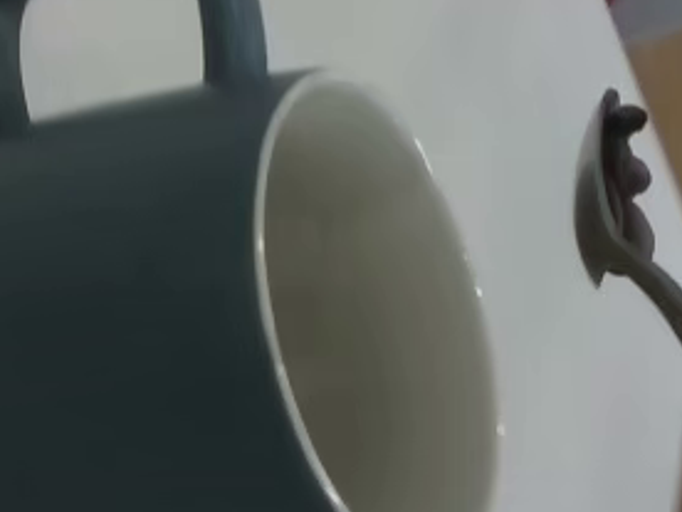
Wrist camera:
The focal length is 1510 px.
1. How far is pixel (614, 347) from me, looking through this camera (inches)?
27 inches
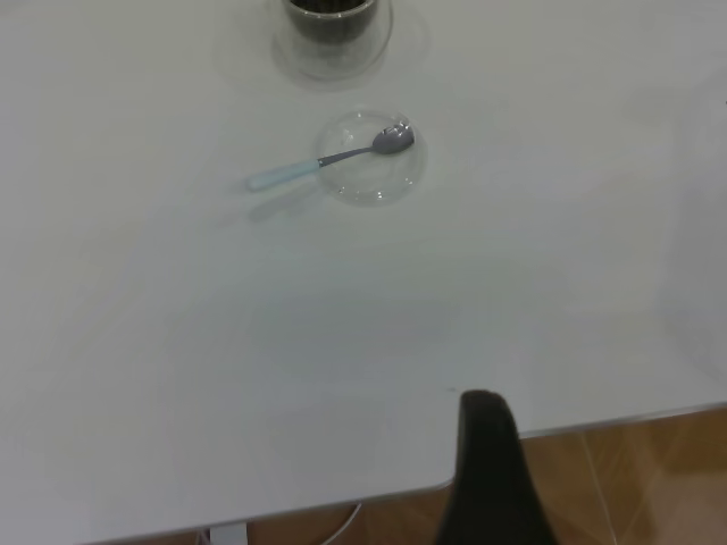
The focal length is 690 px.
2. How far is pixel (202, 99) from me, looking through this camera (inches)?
23 inches
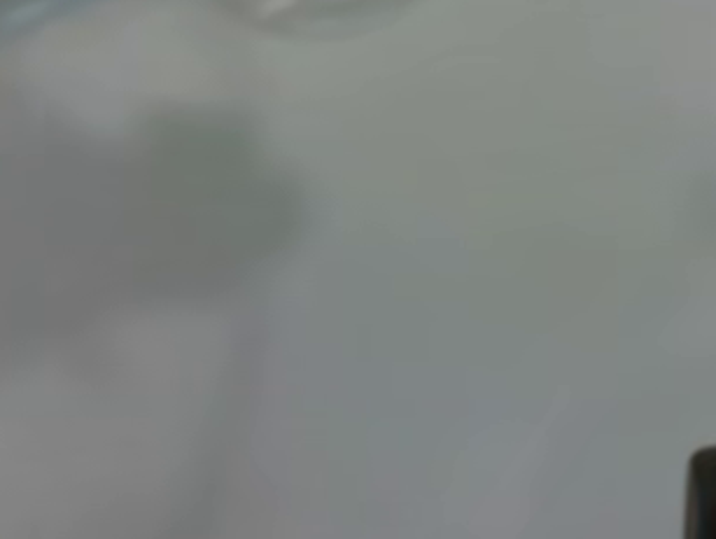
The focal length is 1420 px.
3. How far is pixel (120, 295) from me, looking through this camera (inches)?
18 inches
